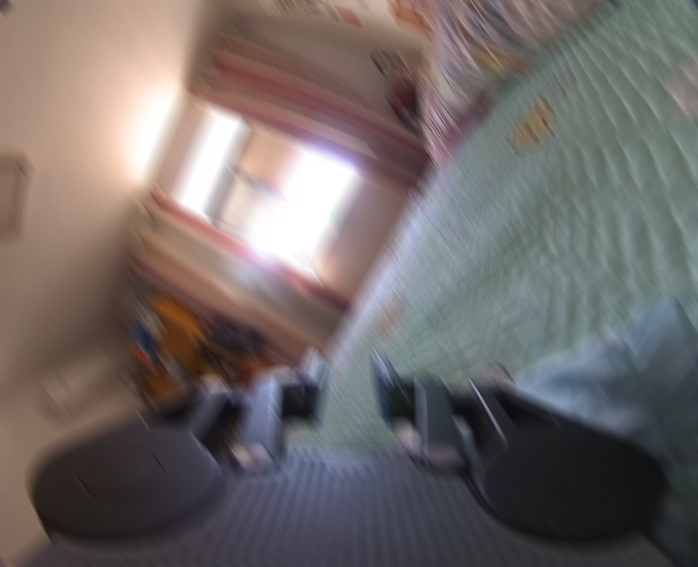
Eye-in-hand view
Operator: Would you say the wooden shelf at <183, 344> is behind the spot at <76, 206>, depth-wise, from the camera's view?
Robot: yes
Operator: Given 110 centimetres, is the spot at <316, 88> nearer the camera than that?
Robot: no
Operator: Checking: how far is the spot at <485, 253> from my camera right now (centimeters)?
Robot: 26 centimetres
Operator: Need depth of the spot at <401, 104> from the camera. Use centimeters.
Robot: 191 centimetres
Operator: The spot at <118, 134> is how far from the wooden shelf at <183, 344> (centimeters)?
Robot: 169 centimetres
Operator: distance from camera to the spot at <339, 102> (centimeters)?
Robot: 205 centimetres
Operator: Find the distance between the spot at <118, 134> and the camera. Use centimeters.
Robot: 168 centimetres
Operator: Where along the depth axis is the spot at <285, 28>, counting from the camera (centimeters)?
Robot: 203 centimetres
